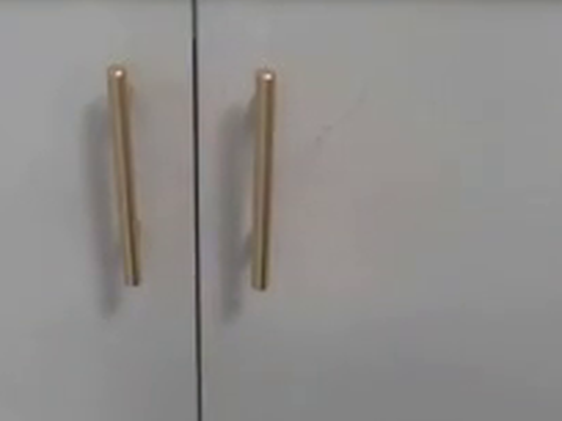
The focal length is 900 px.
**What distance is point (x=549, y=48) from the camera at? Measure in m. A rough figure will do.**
0.51m.

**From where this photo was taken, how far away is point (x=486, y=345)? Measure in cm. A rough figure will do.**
63cm.

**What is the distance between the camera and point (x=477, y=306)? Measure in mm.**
612mm.

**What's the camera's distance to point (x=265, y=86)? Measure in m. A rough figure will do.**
0.48m.

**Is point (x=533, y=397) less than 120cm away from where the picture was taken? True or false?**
True.

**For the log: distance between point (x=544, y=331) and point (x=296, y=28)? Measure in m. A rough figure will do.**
0.28m.

